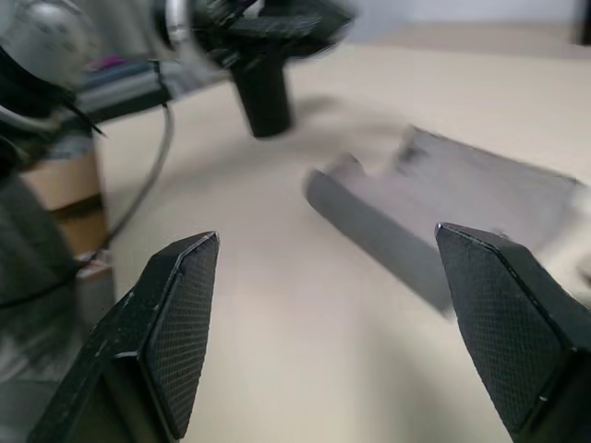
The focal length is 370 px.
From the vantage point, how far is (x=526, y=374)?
63 millimetres

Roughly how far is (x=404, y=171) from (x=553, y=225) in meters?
0.120

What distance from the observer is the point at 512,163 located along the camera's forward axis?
253 mm

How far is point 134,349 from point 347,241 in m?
0.224

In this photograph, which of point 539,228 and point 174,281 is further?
point 539,228

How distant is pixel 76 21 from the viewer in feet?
0.880

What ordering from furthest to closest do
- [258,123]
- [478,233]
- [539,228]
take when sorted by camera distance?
[258,123], [539,228], [478,233]

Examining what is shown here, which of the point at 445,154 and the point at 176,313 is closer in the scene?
the point at 176,313

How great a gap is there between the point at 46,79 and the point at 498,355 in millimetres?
344

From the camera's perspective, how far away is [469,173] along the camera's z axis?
0.275m

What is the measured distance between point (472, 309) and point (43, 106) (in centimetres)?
34.5

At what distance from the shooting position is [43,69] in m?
0.277

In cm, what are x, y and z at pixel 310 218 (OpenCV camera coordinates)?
(1.5, -0.1, 30.2)

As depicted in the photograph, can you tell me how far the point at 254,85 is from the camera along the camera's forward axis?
41.9 centimetres

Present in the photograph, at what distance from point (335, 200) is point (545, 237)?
0.137 meters

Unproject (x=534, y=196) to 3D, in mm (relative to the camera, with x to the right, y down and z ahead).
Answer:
(155, -15, 233)

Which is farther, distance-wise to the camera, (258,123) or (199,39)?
(258,123)

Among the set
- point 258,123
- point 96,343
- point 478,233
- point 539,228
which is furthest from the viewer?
point 258,123

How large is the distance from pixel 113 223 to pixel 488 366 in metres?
0.373

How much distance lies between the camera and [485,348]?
0.250 feet

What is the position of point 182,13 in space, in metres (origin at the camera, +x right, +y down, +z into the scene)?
(-0.084, -0.156, 0.275)

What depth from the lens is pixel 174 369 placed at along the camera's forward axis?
6.6 cm

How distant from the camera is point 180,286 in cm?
6.9
